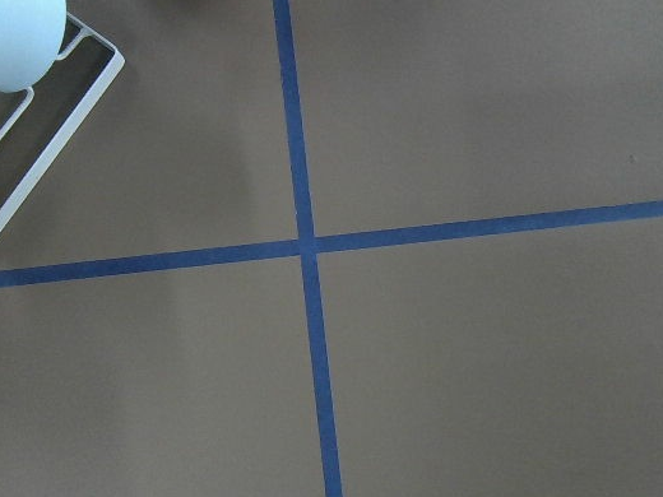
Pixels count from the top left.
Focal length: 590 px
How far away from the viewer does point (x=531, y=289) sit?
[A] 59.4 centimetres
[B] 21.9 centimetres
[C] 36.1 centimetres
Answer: C
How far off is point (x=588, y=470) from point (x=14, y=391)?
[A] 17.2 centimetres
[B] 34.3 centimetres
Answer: B
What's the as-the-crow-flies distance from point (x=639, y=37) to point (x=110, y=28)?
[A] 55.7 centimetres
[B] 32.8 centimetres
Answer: B
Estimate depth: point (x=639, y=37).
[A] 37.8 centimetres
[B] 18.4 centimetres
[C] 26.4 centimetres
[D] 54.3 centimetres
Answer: A
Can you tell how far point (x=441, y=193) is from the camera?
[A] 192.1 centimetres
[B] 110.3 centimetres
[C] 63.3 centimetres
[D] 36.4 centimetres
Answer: D
